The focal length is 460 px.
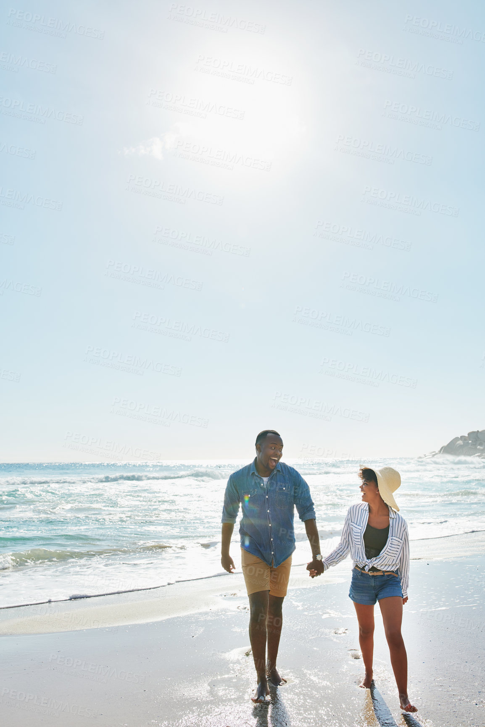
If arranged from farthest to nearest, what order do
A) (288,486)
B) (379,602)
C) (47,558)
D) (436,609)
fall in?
1. (47,558)
2. (436,609)
3. (288,486)
4. (379,602)

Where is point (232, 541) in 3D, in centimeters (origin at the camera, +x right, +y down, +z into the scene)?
(-26, 456, 1176)

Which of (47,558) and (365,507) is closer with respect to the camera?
(365,507)

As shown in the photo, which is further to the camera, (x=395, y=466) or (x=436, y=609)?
(x=395, y=466)

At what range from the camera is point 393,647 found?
309cm

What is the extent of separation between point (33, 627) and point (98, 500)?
17761 millimetres

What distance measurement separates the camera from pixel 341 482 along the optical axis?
35625 millimetres

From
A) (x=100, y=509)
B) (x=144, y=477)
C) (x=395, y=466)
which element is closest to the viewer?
(x=100, y=509)

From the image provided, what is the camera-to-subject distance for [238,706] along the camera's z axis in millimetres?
3207

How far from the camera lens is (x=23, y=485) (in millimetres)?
36594

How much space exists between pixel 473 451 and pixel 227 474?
4823cm

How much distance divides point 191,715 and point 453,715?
1.74m

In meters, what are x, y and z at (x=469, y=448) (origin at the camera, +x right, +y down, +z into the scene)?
(38.91, 14.51, 78.88)

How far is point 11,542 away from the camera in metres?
11.0

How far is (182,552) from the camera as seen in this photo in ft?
32.6

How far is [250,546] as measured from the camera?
3.66 meters

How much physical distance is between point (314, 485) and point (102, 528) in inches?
857

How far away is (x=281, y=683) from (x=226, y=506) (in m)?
1.38

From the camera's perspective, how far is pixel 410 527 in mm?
13156

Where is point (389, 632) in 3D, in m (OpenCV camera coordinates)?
(0.99, 1.82, 3.12)

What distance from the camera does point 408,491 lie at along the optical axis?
26.4 meters

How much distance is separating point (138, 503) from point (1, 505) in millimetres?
5746

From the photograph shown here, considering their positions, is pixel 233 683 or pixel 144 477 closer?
pixel 233 683
